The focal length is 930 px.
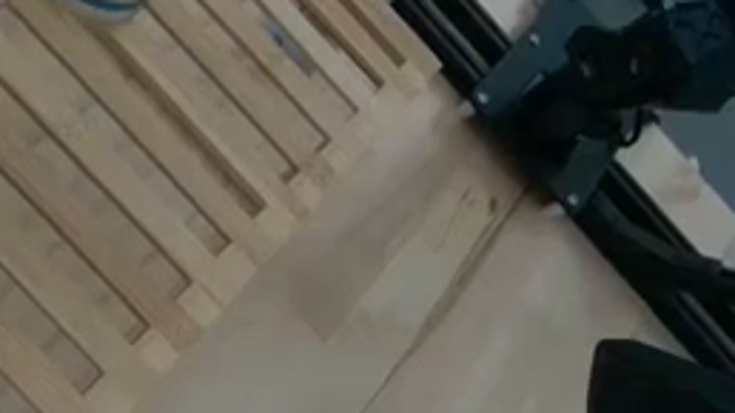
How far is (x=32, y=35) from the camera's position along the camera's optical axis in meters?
0.35

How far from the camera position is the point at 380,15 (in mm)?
487

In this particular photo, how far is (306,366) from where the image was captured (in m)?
0.58

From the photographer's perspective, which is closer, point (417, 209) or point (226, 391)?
point (226, 391)

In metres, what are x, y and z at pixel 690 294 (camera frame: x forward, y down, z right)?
(0.819, 0.074, 0.262)

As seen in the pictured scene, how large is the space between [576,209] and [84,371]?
20.94 inches

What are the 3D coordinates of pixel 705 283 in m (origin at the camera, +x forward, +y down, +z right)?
(0.779, 0.061, 0.260)

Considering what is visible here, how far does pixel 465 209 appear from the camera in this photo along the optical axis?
726 millimetres

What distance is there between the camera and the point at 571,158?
2.508 feet

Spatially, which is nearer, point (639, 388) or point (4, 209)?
point (639, 388)

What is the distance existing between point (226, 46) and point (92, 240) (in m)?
0.12

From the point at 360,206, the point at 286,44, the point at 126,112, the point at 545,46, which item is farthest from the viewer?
the point at 545,46

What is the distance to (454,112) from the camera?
764 millimetres

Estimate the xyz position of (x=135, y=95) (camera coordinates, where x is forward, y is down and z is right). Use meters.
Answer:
(0.373, -0.046, -0.096)

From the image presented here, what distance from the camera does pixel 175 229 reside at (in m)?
0.36

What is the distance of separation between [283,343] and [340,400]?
0.169 feet

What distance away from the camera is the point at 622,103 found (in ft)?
2.33

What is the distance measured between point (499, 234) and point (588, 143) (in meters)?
0.10

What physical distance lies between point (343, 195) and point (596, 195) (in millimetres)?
248

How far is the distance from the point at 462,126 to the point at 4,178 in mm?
487

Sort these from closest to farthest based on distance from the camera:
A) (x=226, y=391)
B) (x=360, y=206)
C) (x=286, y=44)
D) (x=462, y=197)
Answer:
1. (x=286, y=44)
2. (x=226, y=391)
3. (x=360, y=206)
4. (x=462, y=197)

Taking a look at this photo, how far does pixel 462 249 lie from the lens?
706mm

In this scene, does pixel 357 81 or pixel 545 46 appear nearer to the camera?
pixel 357 81
